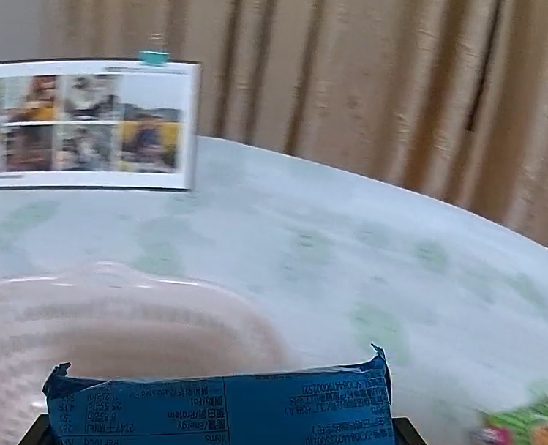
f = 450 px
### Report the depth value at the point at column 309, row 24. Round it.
33 in

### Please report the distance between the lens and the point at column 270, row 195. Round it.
20 in

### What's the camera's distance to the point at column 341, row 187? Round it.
21 in

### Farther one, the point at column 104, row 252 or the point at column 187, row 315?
the point at column 104, row 252

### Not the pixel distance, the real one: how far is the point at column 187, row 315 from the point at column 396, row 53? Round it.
33 in

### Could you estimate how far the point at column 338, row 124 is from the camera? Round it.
39 in

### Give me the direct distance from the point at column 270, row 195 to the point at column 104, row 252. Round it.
8 in

